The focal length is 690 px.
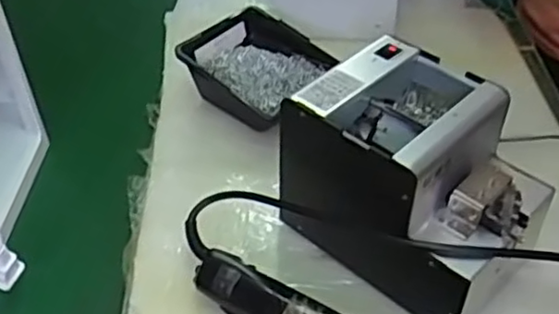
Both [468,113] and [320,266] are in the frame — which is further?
[320,266]

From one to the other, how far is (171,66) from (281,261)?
0.923 feet

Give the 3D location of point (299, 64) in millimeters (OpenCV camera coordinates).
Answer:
(21, -97, 715)

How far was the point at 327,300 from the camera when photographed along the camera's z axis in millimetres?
551

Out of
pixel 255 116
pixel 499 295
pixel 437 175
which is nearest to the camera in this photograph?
pixel 437 175

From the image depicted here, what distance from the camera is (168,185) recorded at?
0.65 meters

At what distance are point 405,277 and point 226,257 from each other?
139 millimetres

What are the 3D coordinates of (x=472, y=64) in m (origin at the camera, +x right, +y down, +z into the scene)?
(0.218, -0.105, 0.774)

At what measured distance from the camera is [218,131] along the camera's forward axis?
717mm

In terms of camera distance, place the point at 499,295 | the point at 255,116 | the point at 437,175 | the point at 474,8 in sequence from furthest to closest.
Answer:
the point at 474,8, the point at 255,116, the point at 499,295, the point at 437,175

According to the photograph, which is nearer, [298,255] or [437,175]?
[437,175]

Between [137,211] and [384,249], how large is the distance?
9.50 inches

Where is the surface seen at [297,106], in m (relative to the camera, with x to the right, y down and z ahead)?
(0.013, -0.037, 0.508)

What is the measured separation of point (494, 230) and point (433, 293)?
64 mm

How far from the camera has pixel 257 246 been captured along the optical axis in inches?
23.41

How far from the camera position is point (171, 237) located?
593 millimetres

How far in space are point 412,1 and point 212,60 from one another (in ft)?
1.02

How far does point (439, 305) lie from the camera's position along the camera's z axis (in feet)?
1.64

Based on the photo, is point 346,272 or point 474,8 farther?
point 474,8

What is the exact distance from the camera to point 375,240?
502 mm

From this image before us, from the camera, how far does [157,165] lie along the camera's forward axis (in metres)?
0.67

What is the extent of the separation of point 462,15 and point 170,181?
16.75 inches

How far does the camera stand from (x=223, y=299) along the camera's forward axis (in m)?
0.52
